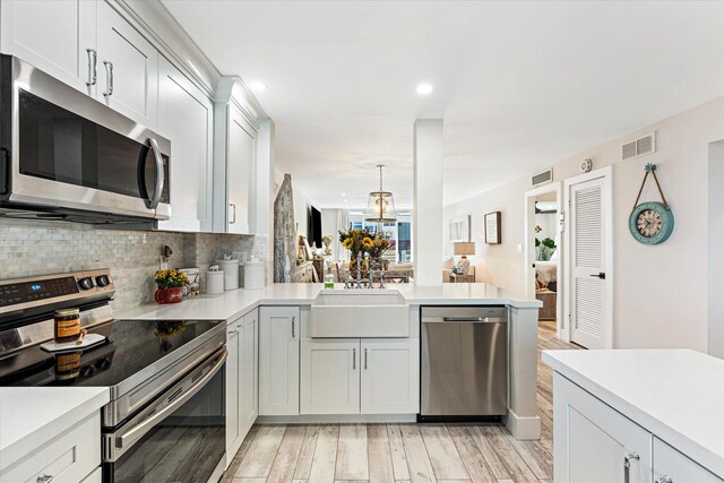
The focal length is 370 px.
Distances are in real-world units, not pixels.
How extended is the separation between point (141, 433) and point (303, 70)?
2087 mm

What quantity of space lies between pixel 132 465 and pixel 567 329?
16.4 ft

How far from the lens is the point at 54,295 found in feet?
4.91

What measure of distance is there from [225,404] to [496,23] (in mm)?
2340

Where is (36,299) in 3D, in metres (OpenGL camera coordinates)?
(-1.26, -0.22, -1.42)

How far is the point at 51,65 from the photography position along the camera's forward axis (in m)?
1.13

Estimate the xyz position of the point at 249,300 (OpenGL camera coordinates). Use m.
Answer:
(-0.74, -0.38, -2.40)

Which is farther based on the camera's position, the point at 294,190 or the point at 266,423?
the point at 294,190

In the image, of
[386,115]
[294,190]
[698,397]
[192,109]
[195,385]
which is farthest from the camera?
[294,190]

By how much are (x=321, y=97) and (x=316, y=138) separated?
1.12 metres

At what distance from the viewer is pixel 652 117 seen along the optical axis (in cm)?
319

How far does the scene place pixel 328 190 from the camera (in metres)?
7.88

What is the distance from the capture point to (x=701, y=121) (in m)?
2.92

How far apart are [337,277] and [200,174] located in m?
5.03

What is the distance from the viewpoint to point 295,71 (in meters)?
2.35

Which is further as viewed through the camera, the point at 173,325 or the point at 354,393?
the point at 354,393

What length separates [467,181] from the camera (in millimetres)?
6668

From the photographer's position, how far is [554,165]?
5.09 meters

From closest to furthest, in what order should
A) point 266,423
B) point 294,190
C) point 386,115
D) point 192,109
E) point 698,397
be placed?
point 698,397 → point 192,109 → point 266,423 → point 386,115 → point 294,190

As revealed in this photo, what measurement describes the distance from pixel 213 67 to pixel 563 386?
97.3 inches

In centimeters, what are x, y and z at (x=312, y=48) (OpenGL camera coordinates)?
(-28, 108, -206)

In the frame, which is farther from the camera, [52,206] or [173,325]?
[173,325]

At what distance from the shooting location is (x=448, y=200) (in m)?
9.88
